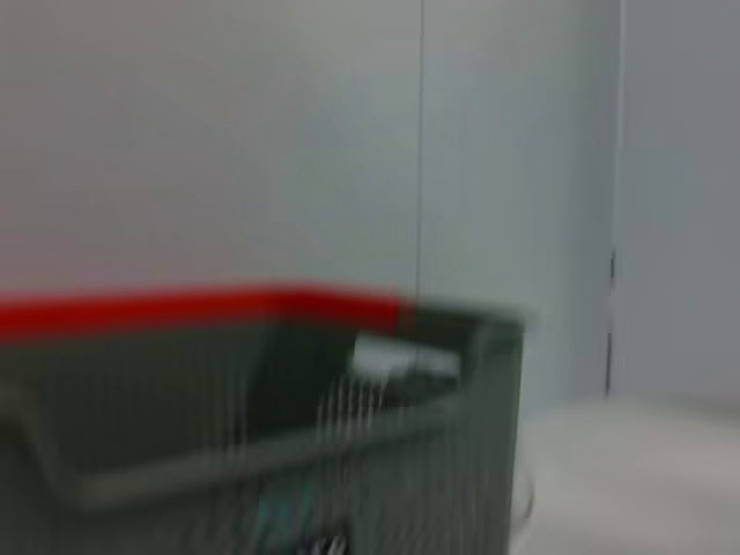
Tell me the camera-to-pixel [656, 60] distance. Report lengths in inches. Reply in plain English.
Looking through the camera, pixel [656, 60] is about 36.6 in away.
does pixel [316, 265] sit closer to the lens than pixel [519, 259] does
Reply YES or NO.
YES
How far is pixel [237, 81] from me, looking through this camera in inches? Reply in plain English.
Pixel [237, 81] is at a depth of 22.1 in.
